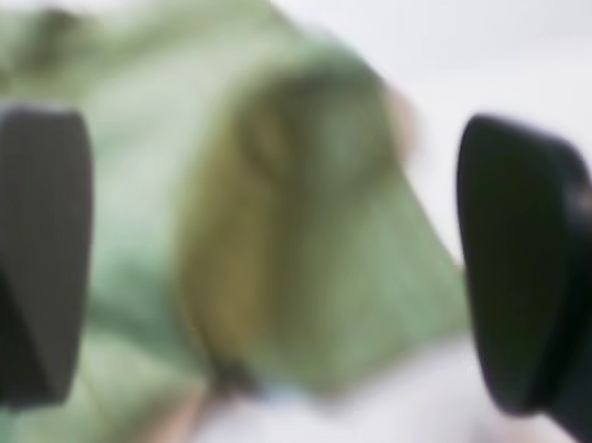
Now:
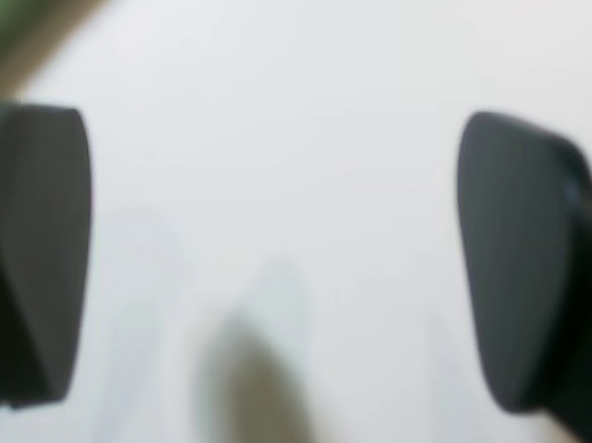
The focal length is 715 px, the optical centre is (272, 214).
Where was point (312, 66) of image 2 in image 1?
out of view
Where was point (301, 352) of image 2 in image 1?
out of view
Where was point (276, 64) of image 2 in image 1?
out of view
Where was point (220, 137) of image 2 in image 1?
out of view
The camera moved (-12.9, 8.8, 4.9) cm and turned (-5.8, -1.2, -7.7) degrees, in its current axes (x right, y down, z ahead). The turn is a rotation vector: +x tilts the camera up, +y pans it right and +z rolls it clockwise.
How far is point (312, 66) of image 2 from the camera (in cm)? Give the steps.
Same point in image 1: out of view, so can't triangulate
Estimated depth ≈ 16.2 cm
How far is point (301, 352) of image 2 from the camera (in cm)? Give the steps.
Same point in image 1: out of view, so can't triangulate
Estimated depth ≈ 15.9 cm
